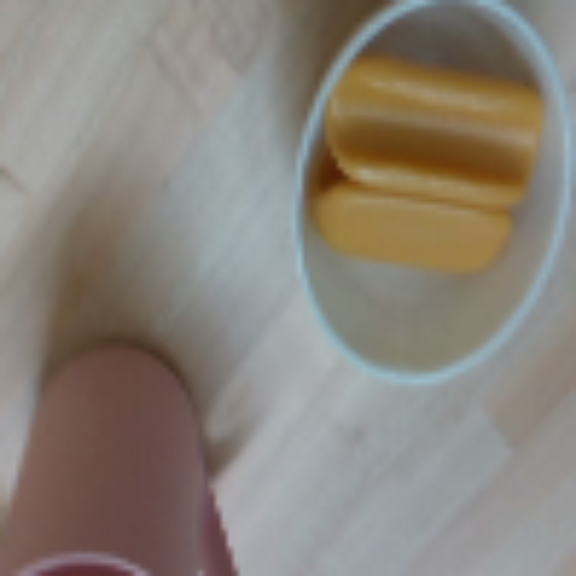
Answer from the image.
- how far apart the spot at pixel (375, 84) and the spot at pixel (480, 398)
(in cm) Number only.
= 14.9
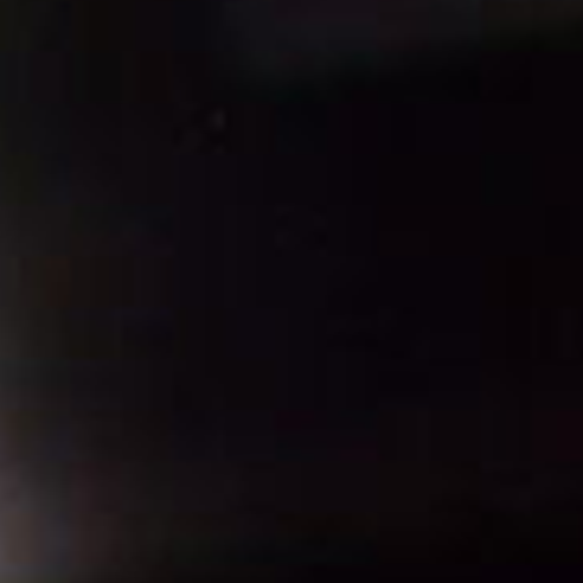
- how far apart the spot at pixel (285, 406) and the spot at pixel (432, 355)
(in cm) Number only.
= 3.0
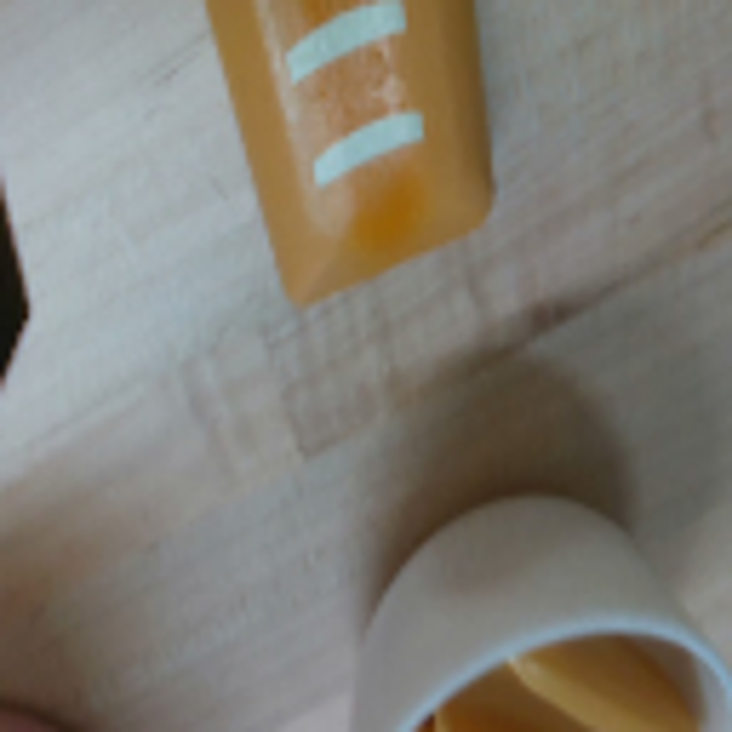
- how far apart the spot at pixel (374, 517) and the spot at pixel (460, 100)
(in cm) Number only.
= 9.9
